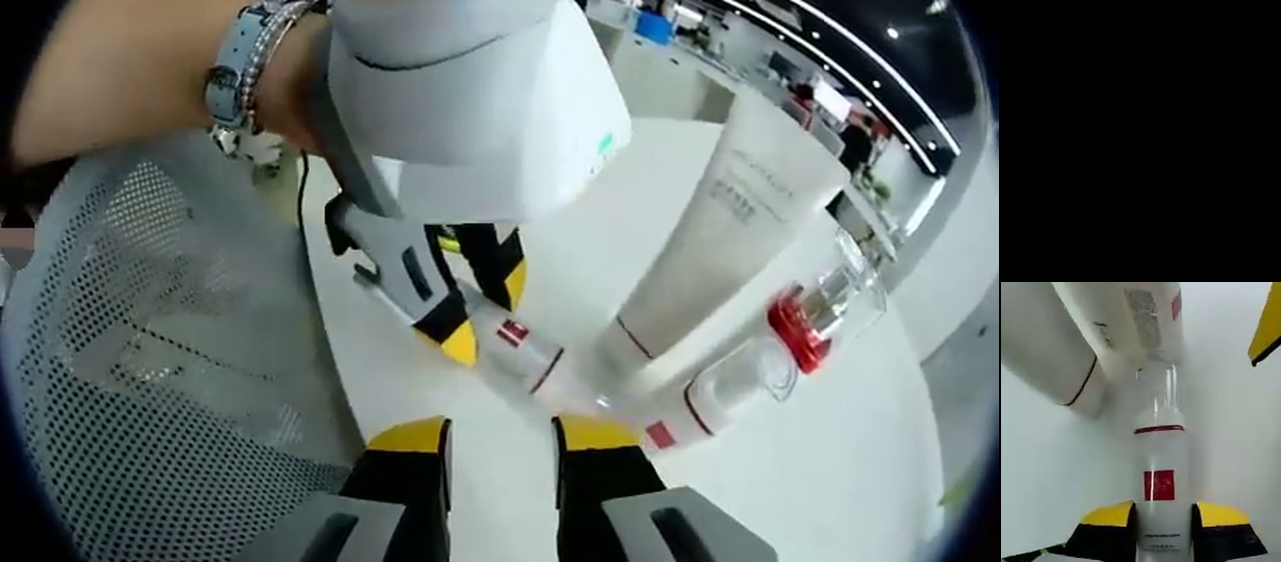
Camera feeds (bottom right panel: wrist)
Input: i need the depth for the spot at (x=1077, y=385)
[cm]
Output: About 12.4 cm.
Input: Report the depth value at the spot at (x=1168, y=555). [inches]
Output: About 3.7 in.
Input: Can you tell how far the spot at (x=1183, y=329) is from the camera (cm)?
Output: About 16.9 cm.
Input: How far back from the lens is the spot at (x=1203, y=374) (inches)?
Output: About 6.0 in.
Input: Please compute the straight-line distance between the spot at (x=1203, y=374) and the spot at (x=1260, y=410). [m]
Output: About 0.049 m.
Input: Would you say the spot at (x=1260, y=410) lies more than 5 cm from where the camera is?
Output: Yes.
